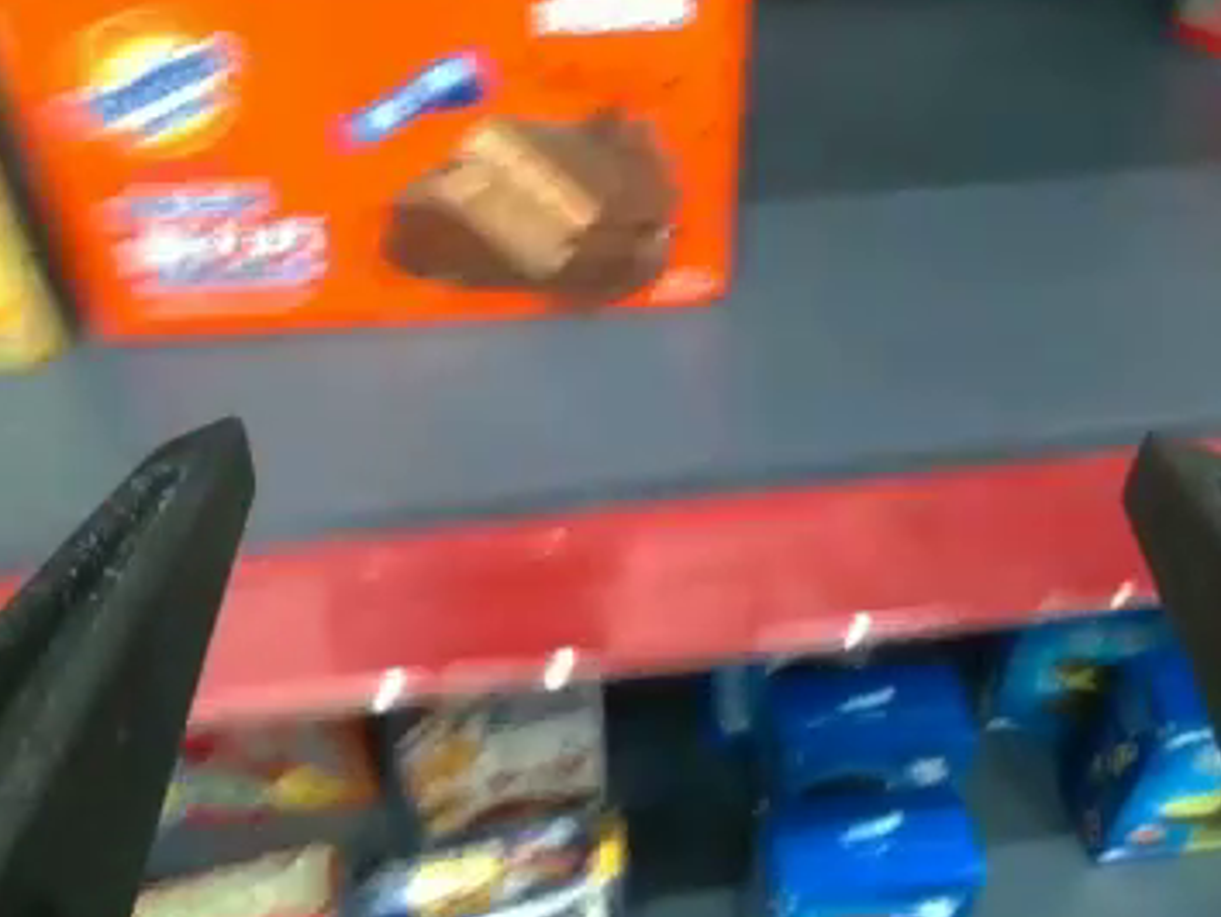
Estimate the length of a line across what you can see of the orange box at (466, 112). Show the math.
Real size: about 17.3 cm
Opposite edges: (17, 130), (738, 102)
Size in the image = sqrt((738 - 17)^2 + (130 - 102)^2) = 722 px
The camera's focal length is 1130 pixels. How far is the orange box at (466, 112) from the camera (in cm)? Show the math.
Distance from the camera = focal length * real size / size in the image = 1130 * 17.3 / 722 = 27.1 cm
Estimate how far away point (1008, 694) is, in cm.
67.3
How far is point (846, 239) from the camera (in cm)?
35.4
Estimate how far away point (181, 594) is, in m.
0.106
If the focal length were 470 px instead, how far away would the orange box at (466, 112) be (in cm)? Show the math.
Distance from the camera = focal length * real size / size in the image = 470 * 17.3 / 722 = 11.3 cm
